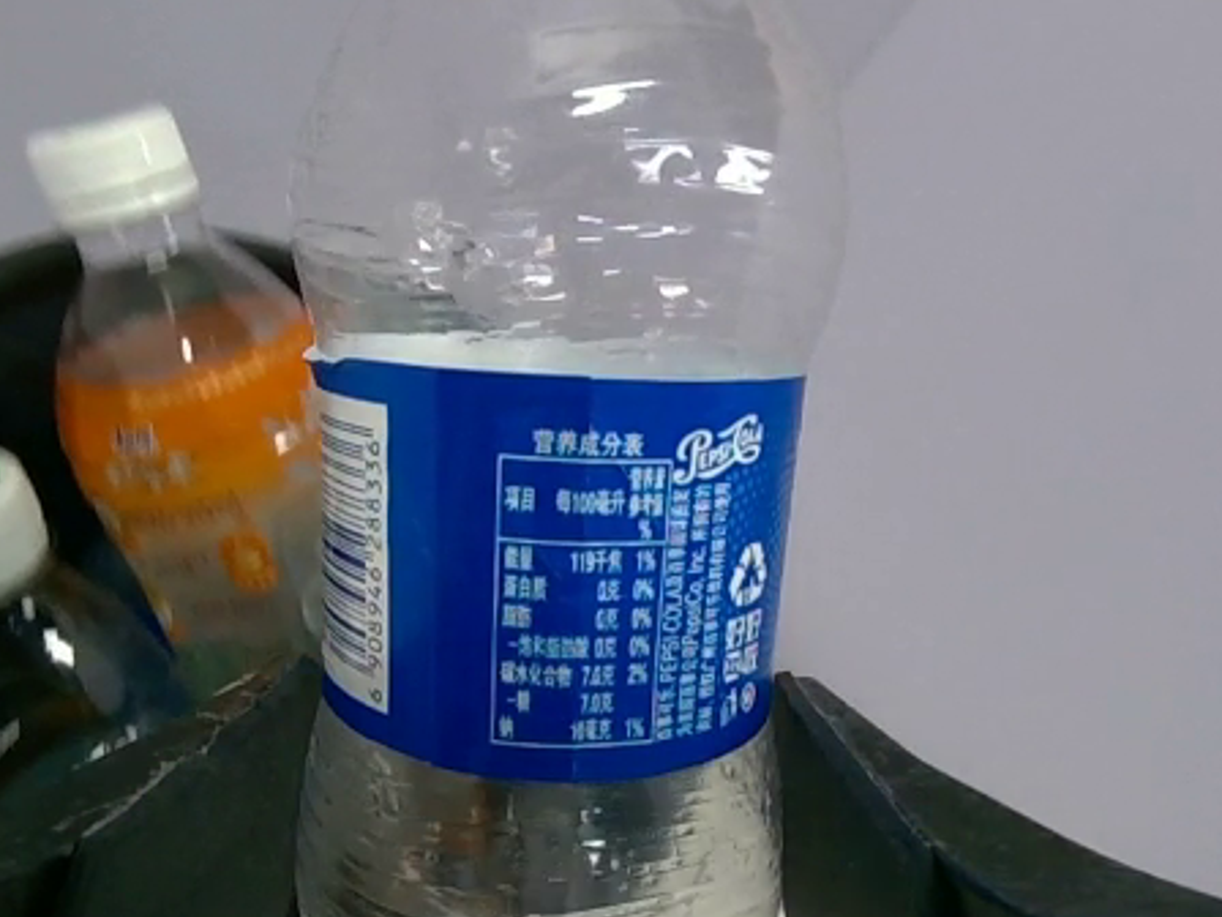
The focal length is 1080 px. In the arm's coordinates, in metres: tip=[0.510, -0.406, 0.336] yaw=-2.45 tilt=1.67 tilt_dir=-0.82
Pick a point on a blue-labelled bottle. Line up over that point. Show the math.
Blue-labelled bottle: at (568, 170)
Where the gripper would land: (540, 694)
Gap right in the image: about -0.032 m, after correcting for the viewing angle (in raw pixels, the point is right of the landing spot)
Gap up in the image: about 0.015 m
Image right, in the arm's axes = (cos(yaw), sin(yaw)) = (cos(-2.45), sin(-2.45)) = (-0.770, -0.638)
Image up, in the arm's axes = (-sin(yaw), cos(yaw)) = (0.638, -0.770)
Move = gap right * image right + gap up * image up = -0.032 * (-0.770, -0.638) + 0.015 * (0.638, -0.770) = (0.034, 0.009) m
Target = tip + move = (0.510, -0.406) + (0.034, 0.009) = (0.544, -0.397) m
Distance to move = sqrt(0.034^2 + 0.009^2) = 0.035 m
Lined up to begin with (within 0.02 m)? 0.035 >= 0.02, so no
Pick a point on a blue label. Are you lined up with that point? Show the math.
Blue label: at (557, 549)
Where the gripper would land: (540, 694)
Gap right in the image: about -0.018 m
Gap up in the image: about -0.014 m, after correcting for the viewing angle (in raw pixels, the point is above the landing spot)
Image right, in the arm's axes = (cos(yaw), sin(yaw)) = (cos(-2.45), sin(-2.45)) = (-0.770, -0.638)
Image up, in the arm's axes = (-sin(yaw), cos(yaw)) = (0.638, -0.770)
Move = gap right * image right + gap up * image up = -0.018 * (-0.770, -0.638) + (-0.014) * (0.638, -0.770) = (0.005, 0.022) m
Target = tip + move = (0.510, -0.406) + (0.005, 0.022) = (0.515, -0.384) m
Distance to move = sqrt(0.005^2 + 0.022^2) = 0.023 m
Lined up (within 0.02 m)? 0.023 >= 0.02, so no
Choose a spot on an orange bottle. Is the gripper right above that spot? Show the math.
Orange bottle: at (186, 408)
Where the gripper would land: (540, 694)
Gap right in the image: about -0.058 m
Gap up in the image: about 0.083 m
Image right, in the arm's axes = (cos(yaw), sin(yaw)) = (cos(-2.45), sin(-2.45)) = (-0.770, -0.638)
Image up, in the arm's axes = (-sin(yaw), cos(yaw)) = (0.638, -0.770)
Move = gap right * image right + gap up * image up = -0.058 * (-0.770, -0.638) + 0.083 * (0.638, -0.770) = (0.098, -0.027) m
Target = tip + move = (0.510, -0.406) + (0.098, -0.027) = (0.608, -0.433) m
Distance to move = sqrt(0.098^2 + (-0.027)^2) = 0.102 m
Lined up (within 0.02 m)? 0.102 >= 0.02, so no
